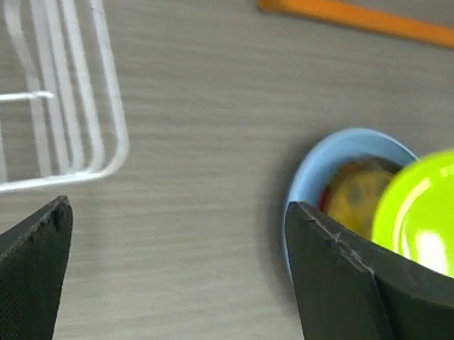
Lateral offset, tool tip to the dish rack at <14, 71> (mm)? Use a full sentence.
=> Measured left/right from the fingertips, the dish rack at <14, 71> sits 127 millimeters to the left.
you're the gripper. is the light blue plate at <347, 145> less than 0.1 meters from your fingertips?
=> no
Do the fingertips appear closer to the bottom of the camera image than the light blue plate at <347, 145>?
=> Yes.
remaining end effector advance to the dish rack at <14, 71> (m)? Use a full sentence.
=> The fingertips would draw level with the dish rack at <14, 71> after a forward move of 0.186 meters.
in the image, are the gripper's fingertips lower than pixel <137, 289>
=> No.
